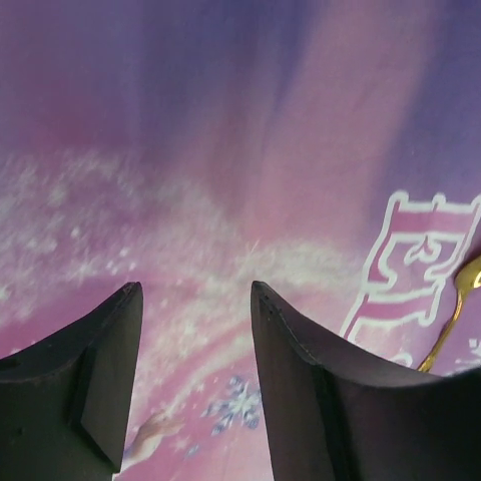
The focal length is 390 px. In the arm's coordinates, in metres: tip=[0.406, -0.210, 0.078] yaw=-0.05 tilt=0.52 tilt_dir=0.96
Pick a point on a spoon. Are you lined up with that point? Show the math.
Spoon: at (467, 291)
Where the gripper would land: (168, 243)
Error right in the picture ≈ 0.205 m
Error up in the picture ≈ -0.064 m
Picture right, in the arm's axes = (cos(yaw), sin(yaw)) = (cos(-0.05), sin(-0.05)) = (0.999, -0.050)
Picture up, in the arm's axes = (-sin(yaw), cos(yaw)) = (0.050, 0.999)
Move = error right * picture right + error up * picture up = 0.205 * (0.999, -0.050) + (-0.064) * (0.050, 0.999) = (0.202, -0.074) m
Target = tip + move = (0.406, -0.210) + (0.202, -0.074) = (0.608, -0.284) m
Distance to move = sqrt(0.202^2 + (-0.074)^2) = 0.215 m
Lined up (within 0.02 m)? 0.215 >= 0.02, so no
